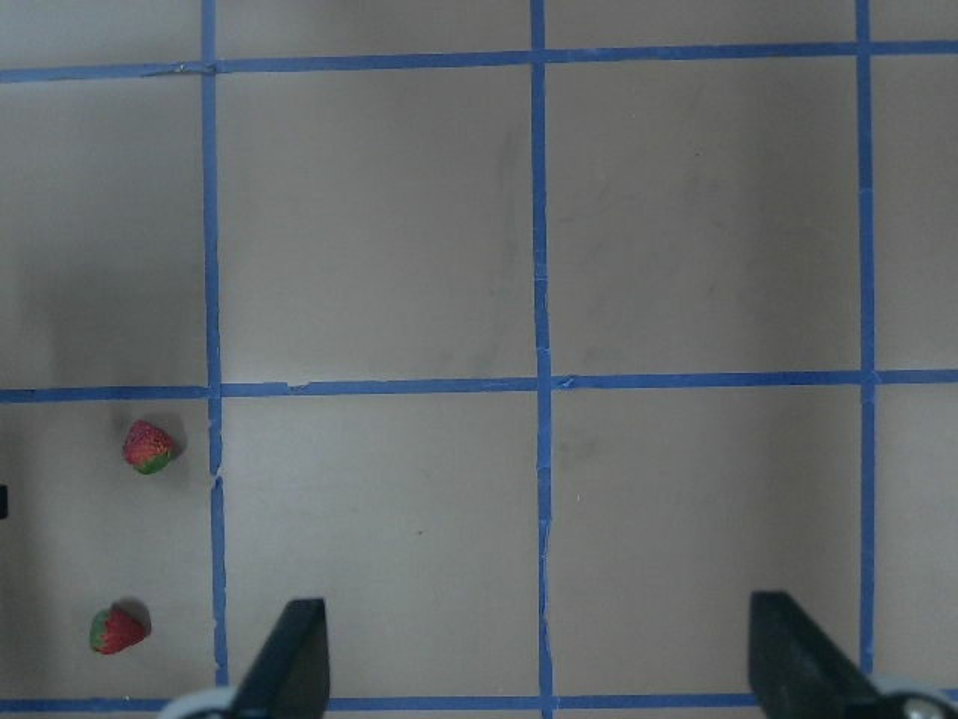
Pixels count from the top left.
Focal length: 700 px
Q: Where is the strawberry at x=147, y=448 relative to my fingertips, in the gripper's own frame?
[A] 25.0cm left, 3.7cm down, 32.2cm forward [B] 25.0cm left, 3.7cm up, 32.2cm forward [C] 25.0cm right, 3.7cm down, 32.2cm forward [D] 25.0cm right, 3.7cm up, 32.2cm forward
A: A
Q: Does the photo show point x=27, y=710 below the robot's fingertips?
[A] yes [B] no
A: A
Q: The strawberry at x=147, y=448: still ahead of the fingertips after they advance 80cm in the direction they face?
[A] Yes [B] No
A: B
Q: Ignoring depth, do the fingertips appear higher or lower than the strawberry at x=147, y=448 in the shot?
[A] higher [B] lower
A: B
